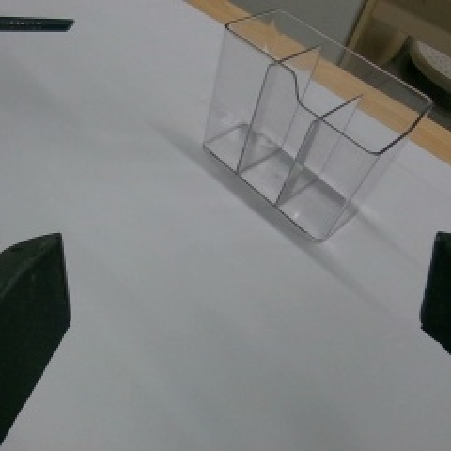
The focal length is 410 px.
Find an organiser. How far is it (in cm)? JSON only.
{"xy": [314, 115], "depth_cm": 24.2}
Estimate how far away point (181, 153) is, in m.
0.329
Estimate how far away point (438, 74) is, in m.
1.618
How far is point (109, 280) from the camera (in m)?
0.246
